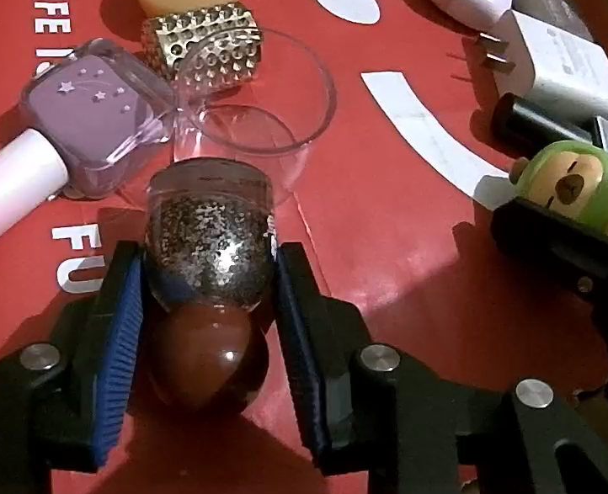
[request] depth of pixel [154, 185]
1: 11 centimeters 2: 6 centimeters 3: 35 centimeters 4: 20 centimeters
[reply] 1
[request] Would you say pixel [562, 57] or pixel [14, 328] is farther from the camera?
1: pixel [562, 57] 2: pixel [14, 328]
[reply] 1
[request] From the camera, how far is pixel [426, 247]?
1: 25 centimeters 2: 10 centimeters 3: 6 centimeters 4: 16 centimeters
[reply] 4
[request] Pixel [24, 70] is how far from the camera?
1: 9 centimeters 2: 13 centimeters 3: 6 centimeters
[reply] 2
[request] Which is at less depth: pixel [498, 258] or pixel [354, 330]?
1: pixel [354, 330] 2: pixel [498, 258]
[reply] 1
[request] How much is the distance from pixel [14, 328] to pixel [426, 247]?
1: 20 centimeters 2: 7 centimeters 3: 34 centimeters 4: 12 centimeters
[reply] 4
